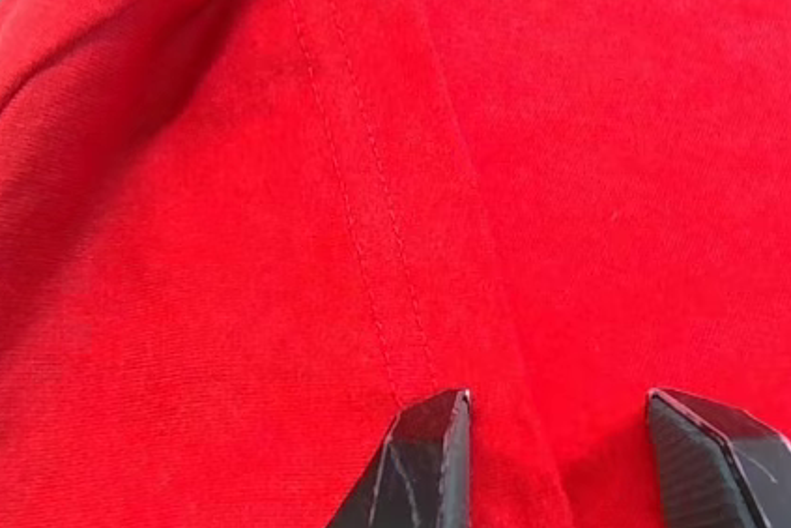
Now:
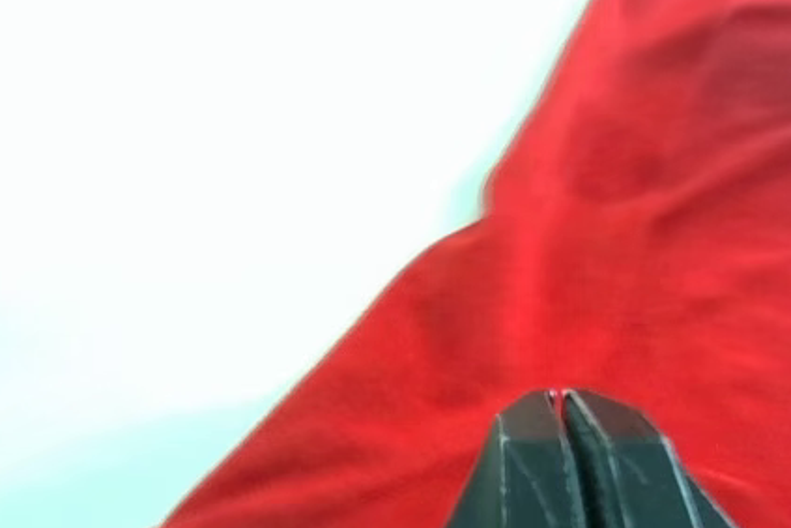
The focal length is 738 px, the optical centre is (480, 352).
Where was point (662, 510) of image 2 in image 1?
on the gripper
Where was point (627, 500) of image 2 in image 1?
on the gripper
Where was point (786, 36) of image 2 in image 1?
out of view
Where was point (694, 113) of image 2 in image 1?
out of view
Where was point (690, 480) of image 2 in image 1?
on the gripper
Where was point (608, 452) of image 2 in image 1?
on the gripper
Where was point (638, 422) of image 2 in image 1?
on the gripper
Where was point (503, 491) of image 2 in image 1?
on the gripper
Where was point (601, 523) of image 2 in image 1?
on the gripper
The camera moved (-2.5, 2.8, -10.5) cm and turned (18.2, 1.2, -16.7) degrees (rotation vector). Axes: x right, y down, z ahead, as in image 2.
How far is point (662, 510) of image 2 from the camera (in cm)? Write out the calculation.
Same point in image 1: it moves with the camera, so can't triangulate
Estimated depth ≈ 6.9 cm
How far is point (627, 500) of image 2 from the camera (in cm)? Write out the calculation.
Same point in image 1: it moves with the camera, so can't triangulate
Estimated depth ≈ 6.9 cm
